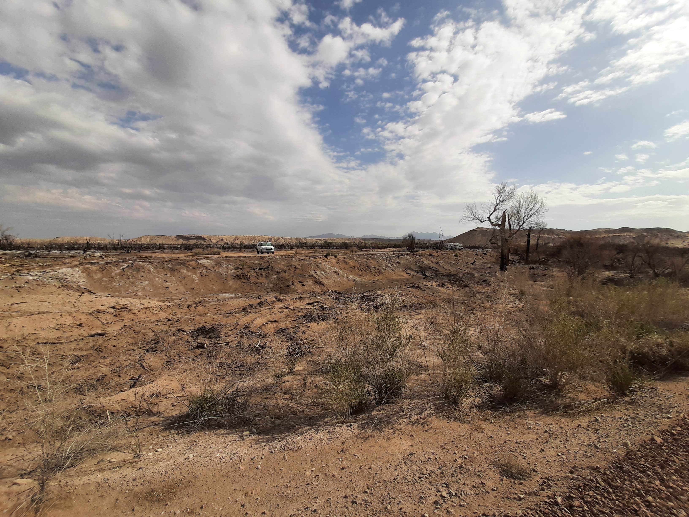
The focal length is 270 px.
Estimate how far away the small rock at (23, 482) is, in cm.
285.5
